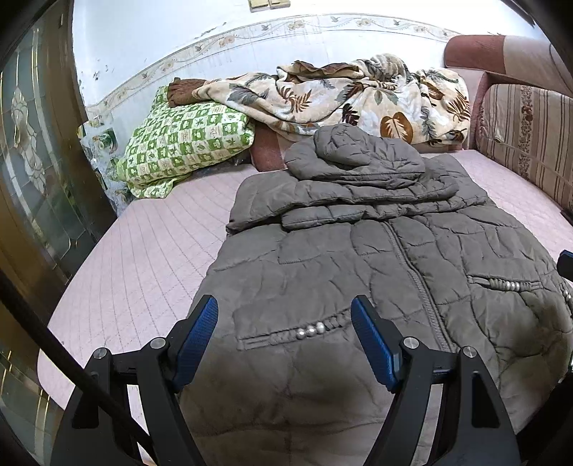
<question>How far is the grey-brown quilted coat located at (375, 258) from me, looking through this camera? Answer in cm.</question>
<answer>24.8 centimetres</answer>
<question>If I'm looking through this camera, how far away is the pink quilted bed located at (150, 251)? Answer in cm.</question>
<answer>41.5 centimetres</answer>
